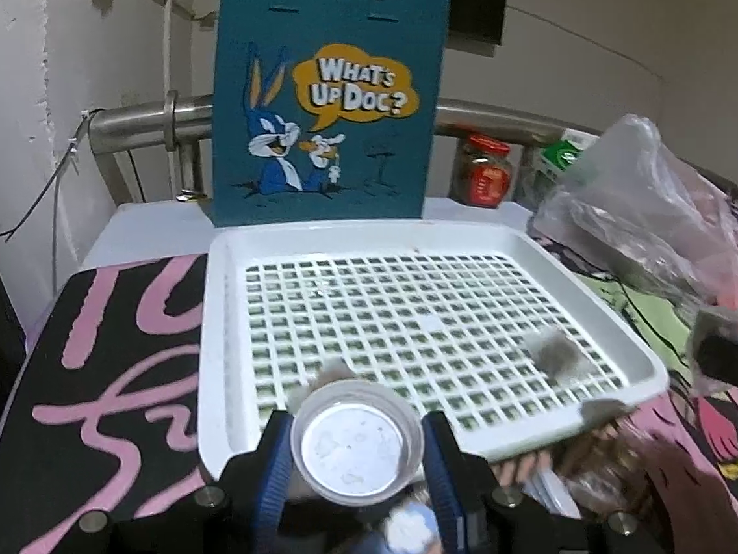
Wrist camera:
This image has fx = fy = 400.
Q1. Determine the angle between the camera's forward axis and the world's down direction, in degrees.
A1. 59

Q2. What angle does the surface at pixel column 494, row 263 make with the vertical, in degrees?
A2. 89

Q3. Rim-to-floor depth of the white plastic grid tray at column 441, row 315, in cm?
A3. 3

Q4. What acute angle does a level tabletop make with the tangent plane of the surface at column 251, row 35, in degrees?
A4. 89

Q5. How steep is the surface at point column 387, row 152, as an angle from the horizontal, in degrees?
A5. 84

